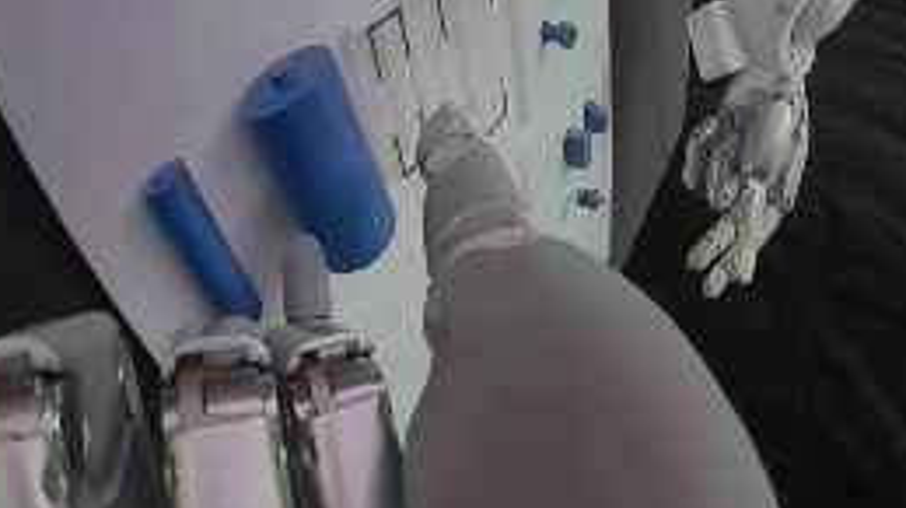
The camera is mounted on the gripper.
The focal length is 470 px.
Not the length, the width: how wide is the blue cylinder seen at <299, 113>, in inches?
1.1 in wide.
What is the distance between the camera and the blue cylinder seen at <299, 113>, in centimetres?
Close to 12.9 cm.
